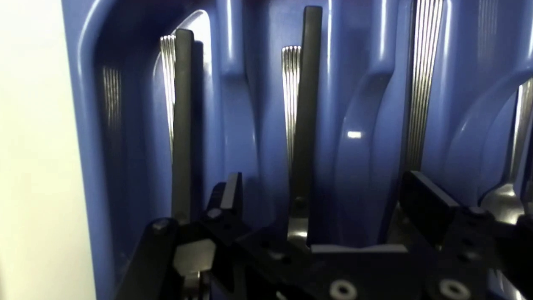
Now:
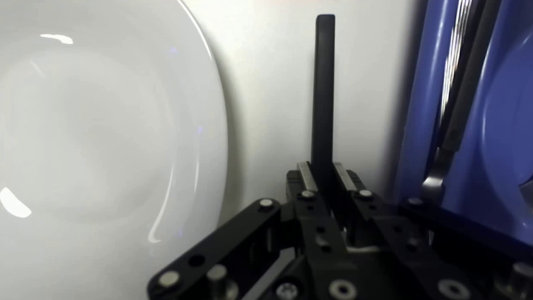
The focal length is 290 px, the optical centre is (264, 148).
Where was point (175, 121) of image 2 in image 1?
out of view
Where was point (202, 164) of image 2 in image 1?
out of view
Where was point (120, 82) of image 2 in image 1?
out of view
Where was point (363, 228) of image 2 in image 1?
on the gripper
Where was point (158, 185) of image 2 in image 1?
out of view
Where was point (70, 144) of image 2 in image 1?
out of view
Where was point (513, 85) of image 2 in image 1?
[244, 152]
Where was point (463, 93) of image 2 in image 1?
[180, 171]
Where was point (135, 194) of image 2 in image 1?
out of view
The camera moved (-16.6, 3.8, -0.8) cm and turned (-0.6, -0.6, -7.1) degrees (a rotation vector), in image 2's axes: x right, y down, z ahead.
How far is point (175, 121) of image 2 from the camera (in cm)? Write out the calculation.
In image 1: out of view, so can't triangulate
Estimated depth ~ 18.2 cm
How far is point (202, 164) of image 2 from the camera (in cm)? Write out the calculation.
In image 1: out of view, so can't triangulate
Estimated depth ~ 17.8 cm
